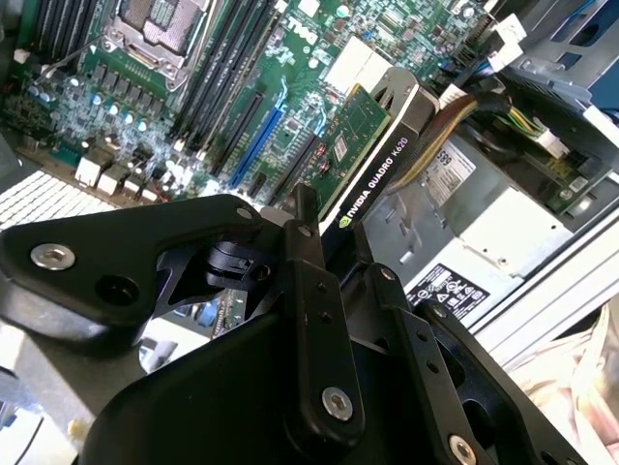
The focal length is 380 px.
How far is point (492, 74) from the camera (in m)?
0.292
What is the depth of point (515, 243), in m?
0.248
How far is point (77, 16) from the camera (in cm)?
30.3
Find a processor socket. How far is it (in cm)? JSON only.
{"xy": [160, 33], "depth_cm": 30.7}
